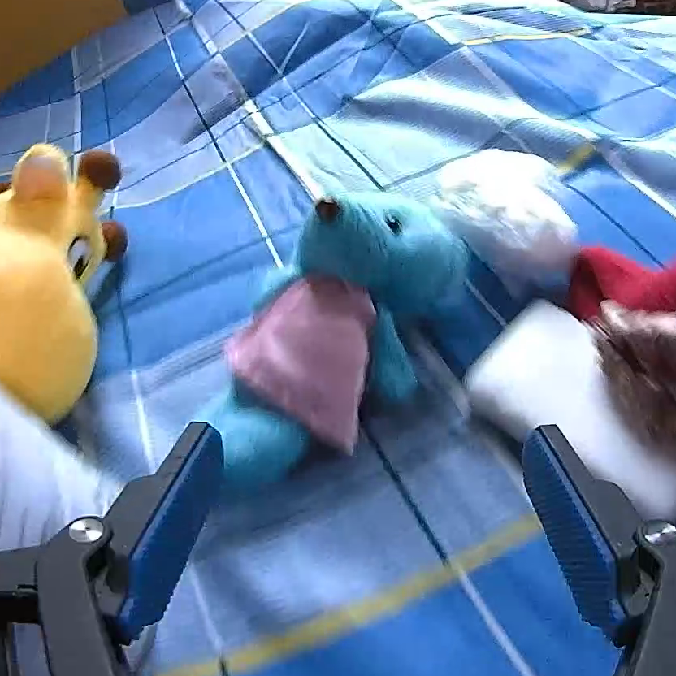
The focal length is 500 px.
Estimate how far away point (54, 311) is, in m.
0.187
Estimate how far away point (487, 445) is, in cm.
18.8
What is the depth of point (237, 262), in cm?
27.7
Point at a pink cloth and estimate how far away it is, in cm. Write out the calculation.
Position in the image: (301, 357)
Edges: (281, 410), (365, 291)
Span in the image = sqrt((365 - 281)**2 + (410 - 291)**2) = 146 px
Actual span ~ 5.8 cm
Distance = focal length * actual span / span in the image = 500 * 5.8 / 146 = 19.9 cm
